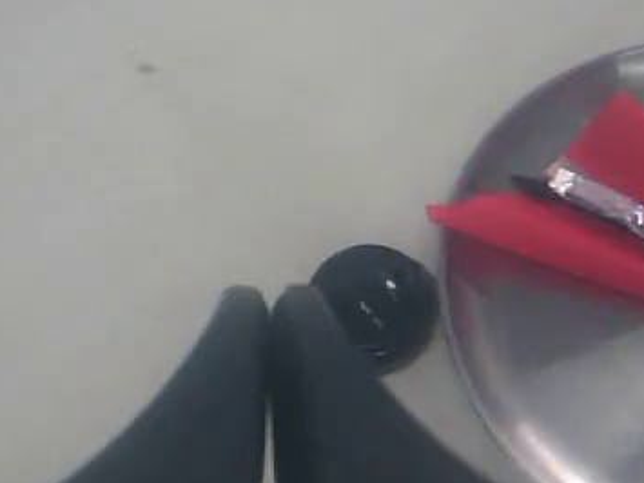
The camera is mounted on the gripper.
Estimate how far from the lens pixel 532,284 is.
Estimated at 17.8 inches.

Find the tray. Give the pixel, then the depth in inches.
617,436, 16.5 inches

